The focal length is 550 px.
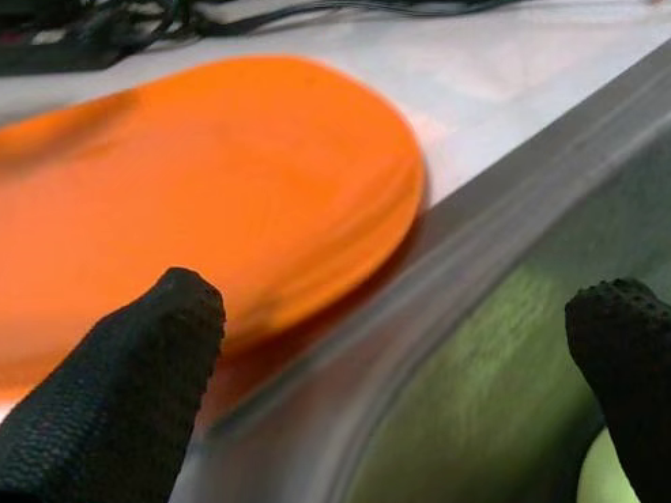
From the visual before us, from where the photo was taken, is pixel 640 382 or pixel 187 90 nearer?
pixel 640 382

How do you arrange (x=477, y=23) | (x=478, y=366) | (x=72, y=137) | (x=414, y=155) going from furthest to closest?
(x=477, y=23), (x=72, y=137), (x=414, y=155), (x=478, y=366)

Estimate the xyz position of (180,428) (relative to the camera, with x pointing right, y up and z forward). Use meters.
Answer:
(-0.022, -0.025, 0.079)

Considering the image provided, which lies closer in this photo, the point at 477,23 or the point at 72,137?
the point at 72,137

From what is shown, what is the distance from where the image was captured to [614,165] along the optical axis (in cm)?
19.8

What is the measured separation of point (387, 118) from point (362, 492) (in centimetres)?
14.7

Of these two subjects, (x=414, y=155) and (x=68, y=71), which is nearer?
(x=414, y=155)

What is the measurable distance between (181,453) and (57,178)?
202mm

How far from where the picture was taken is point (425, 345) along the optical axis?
140mm

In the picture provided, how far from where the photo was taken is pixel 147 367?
0.233ft

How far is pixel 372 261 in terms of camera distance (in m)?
0.145

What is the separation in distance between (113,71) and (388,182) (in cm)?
30.0

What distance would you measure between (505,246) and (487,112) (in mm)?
103

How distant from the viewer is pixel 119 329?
76 millimetres

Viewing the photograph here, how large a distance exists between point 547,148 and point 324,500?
0.159 meters

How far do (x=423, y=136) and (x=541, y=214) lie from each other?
0.076 m

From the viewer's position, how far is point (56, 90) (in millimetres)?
384

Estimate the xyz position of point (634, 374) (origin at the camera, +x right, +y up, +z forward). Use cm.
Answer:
(4.6, -1.9, 8.0)

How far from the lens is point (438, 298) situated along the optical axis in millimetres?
149

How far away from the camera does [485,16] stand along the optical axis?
1.197ft

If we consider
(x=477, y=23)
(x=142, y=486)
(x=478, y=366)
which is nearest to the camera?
(x=142, y=486)

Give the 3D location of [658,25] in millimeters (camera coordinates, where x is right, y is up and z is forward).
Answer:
(181, 128, 296)

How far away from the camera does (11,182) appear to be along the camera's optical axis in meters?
0.247
